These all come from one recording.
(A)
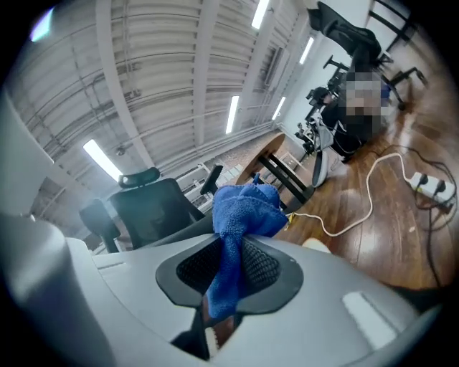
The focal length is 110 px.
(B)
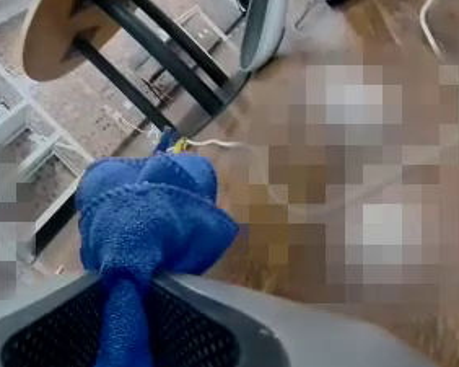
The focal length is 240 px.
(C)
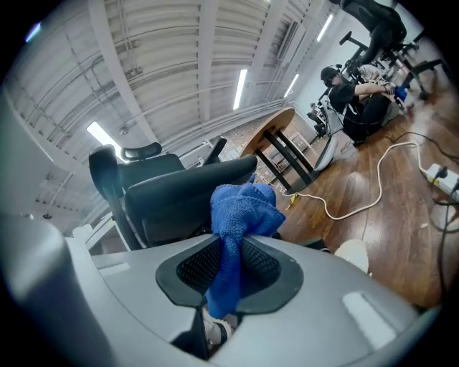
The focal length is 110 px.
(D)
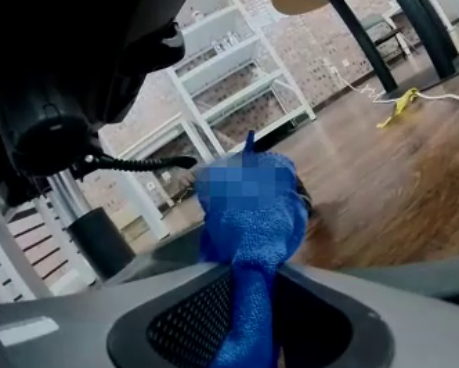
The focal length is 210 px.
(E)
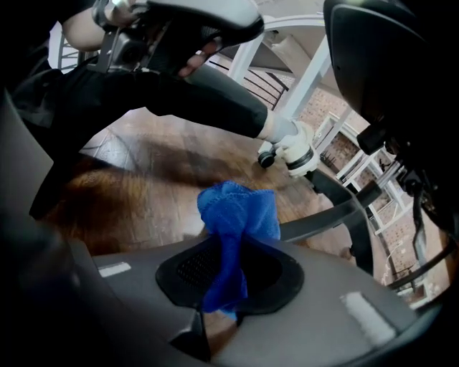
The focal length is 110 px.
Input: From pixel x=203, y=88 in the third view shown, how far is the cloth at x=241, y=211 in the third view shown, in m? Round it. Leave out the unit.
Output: 3.1
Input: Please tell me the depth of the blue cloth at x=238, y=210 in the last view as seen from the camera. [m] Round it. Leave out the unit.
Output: 0.1
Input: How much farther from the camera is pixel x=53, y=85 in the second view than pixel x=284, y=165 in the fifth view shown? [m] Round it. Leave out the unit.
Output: 1.6
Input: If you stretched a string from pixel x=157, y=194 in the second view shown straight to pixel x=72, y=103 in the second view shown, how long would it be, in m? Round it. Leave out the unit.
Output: 3.0
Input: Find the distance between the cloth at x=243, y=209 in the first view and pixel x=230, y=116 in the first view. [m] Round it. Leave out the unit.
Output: 3.2
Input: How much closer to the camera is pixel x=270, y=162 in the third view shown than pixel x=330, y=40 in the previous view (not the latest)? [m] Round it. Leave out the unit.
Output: 0.8
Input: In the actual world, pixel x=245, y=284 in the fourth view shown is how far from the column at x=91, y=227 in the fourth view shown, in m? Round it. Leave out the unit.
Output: 0.2
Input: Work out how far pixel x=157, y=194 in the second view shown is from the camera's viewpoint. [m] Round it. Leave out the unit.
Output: 0.1
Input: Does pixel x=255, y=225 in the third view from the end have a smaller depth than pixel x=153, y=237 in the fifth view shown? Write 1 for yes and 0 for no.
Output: 1
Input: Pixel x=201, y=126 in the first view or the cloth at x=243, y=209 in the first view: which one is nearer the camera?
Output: cloth at x=243, y=209 in the first view
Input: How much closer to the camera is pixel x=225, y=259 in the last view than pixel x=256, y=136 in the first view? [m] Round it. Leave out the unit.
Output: 4.7
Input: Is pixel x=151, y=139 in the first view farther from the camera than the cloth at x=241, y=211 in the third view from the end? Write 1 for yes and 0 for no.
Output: 1
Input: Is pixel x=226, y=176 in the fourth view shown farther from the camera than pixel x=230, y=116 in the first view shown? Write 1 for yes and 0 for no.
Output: 0
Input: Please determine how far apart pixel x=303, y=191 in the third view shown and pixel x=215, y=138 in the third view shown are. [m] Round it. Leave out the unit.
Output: 3.1
